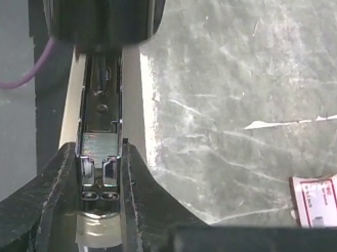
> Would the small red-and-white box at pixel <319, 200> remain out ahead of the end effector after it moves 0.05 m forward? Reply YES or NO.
YES
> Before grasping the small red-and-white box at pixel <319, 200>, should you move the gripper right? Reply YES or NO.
YES
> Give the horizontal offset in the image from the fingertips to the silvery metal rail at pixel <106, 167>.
right by 0.003 m
